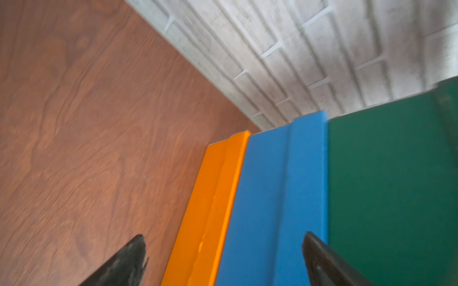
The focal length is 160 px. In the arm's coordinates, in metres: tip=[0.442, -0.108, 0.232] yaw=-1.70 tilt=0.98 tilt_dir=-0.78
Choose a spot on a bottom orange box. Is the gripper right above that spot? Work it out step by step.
Bottom orange box: pixel (193, 264)
Where the gripper would land: (133, 210)
Error right in the picture ~ 0.065 m
Error up in the picture ~ -0.067 m
Picture right, in the arm's axes = (cos(yaw), sin(yaw)) = (cos(-1.70), sin(-1.70)) = (-0.129, -0.992)
Picture up, in the arm's axes = (-sin(yaw), cos(yaw)) = (0.992, -0.129)
Move = error right * picture right + error up * picture up = 0.065 * (-0.129, -0.992) + (-0.067) * (0.992, -0.129) = (-0.075, -0.056) m
New position = tip + move = (0.442, -0.108) + (-0.075, -0.056) = (0.367, -0.164) m
Length of the move = sqrt((-0.075)**2 + (-0.056)**2) = 0.094 m
Lined up (within 0.02 m)? 0.094 >= 0.02, so no
